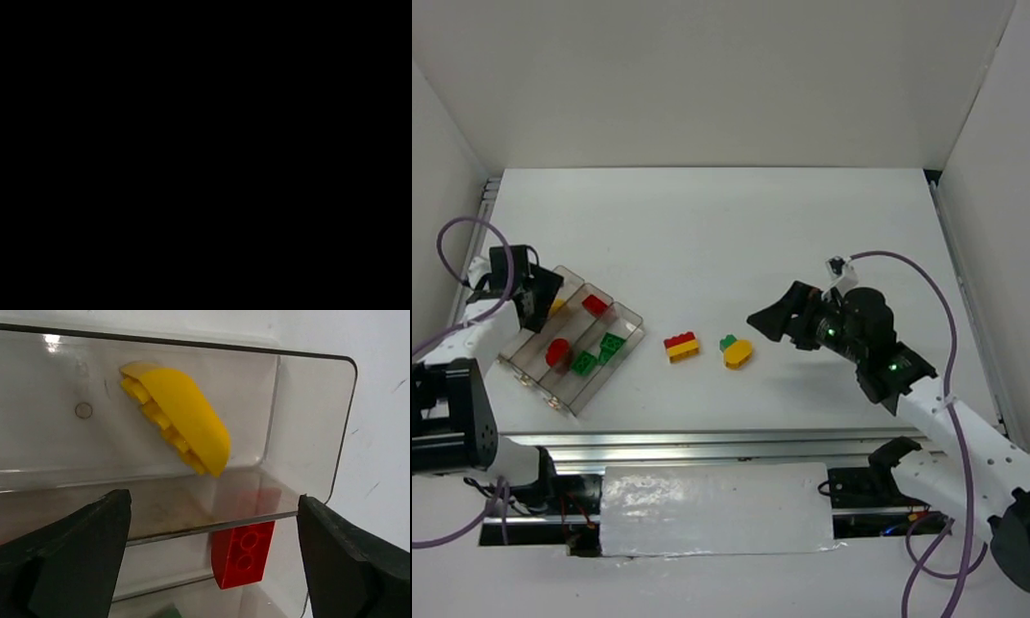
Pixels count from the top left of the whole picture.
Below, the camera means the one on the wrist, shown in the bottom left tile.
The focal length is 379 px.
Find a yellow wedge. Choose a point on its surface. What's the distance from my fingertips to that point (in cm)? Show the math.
Where the fingertips would meet: at (211, 502), depth ≈ 14.9 cm
Yellow wedge: at (177, 416), depth ≈ 17.0 cm
Forward = object depth - fingertip depth = 17.0 - 14.9 = 2.1 cm
Right of the fingertips ≈ -1.6 cm
Down from the fingertips ≈ -3.6 cm
Straight-line distance = √(forward² + right² + down²) = √(2.1² + (-1.6)² + (-3.6)²) = 4.5 cm
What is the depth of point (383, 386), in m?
0.283
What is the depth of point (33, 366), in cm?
16.4
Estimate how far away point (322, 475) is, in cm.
28.2
